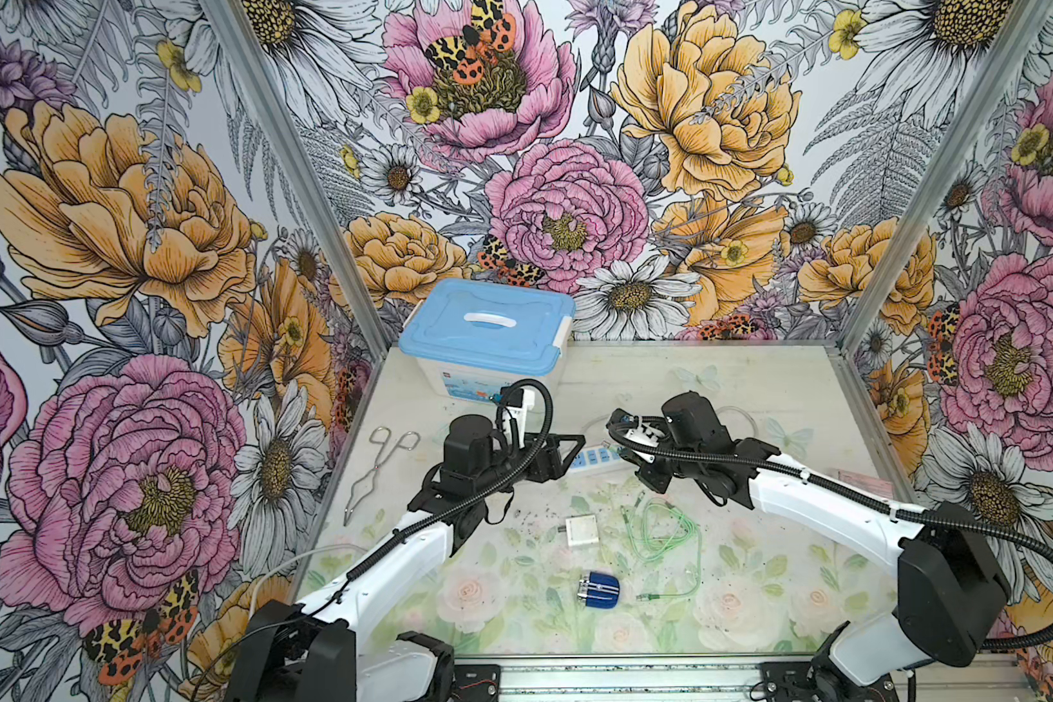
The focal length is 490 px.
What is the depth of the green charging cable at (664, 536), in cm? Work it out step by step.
Real span ≈ 13.0 cm
Opposite edges: (630, 541), (698, 530)
Apparent span = √((698 − 630)² + (541 − 530)²) = 69 px
Distance from the camera = focal length × real span / apparent span = 490 × 13.0 / 69 = 92.3 cm
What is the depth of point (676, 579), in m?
0.867
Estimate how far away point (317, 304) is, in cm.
99.9
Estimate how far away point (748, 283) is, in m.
1.148
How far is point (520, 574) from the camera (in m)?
0.874
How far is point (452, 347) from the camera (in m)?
0.992
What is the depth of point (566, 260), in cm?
110.0
